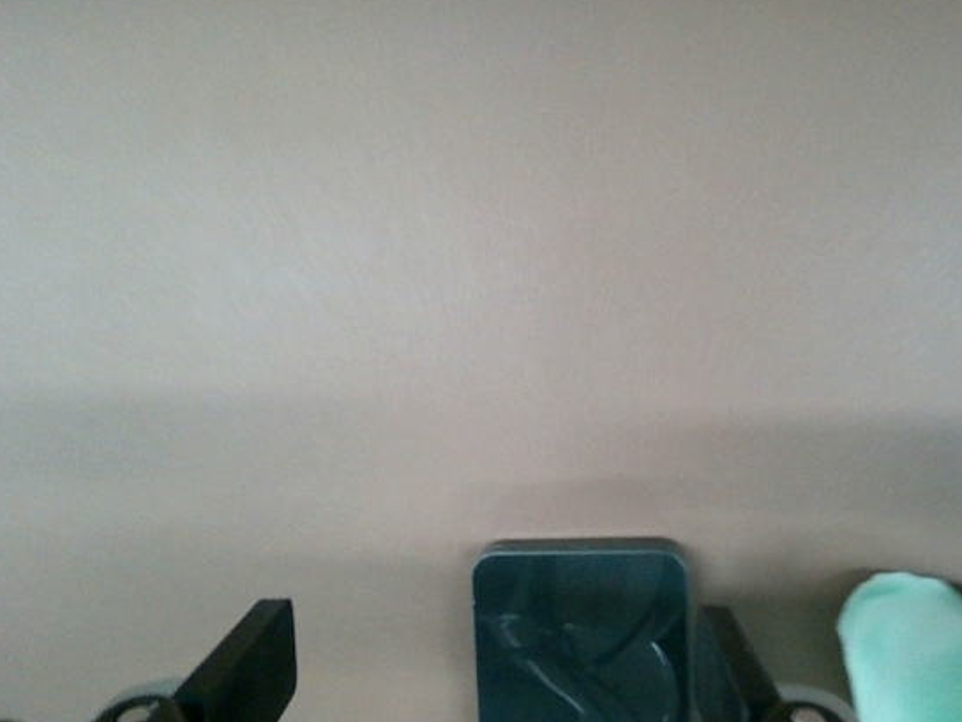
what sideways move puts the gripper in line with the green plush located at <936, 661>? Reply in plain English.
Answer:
Measured sideways from the fingers, the position of the green plush located at <936, 661> is 11.0cm to the right.
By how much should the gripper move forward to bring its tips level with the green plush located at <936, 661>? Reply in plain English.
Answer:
The green plush located at <936, 661> lies ahead of the gripper tips, along the gripper axis, by 0.6cm.
